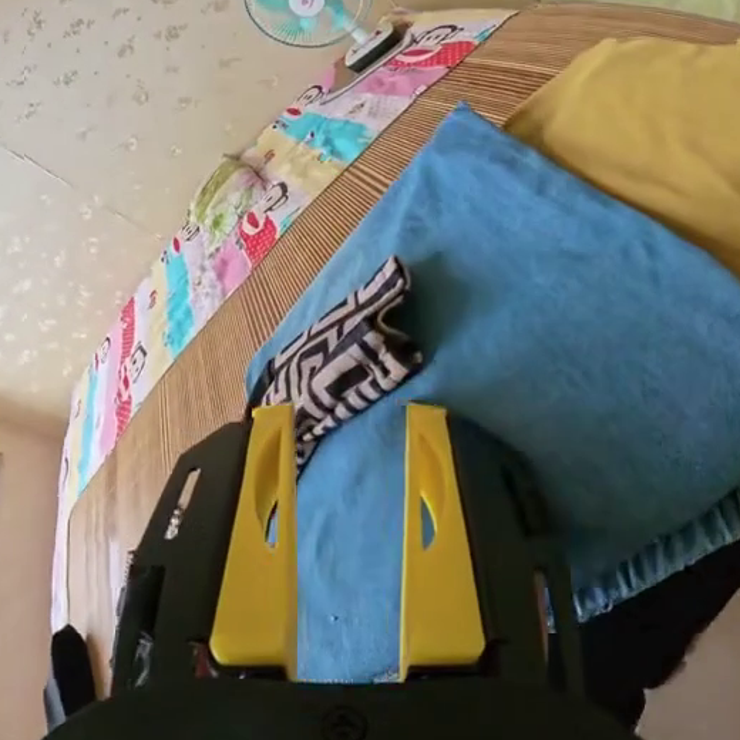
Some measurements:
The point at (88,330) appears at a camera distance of 5ft.
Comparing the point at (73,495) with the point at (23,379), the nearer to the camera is the point at (73,495).
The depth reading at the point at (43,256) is 4ft.
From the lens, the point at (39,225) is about 4ft away.
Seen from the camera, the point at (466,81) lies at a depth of 2ft.
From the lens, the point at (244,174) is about 4ft away.
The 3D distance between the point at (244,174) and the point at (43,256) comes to 3ft.
